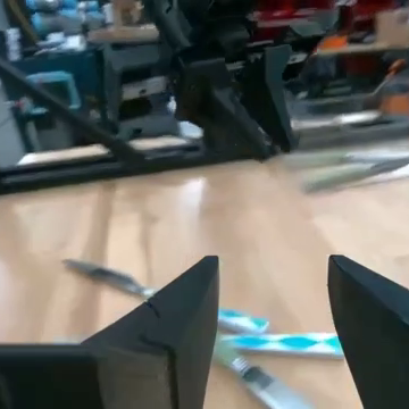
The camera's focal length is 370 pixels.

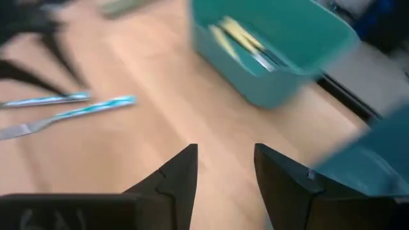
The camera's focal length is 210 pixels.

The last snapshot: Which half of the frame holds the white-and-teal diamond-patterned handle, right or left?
left
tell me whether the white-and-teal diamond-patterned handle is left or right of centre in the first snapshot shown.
right
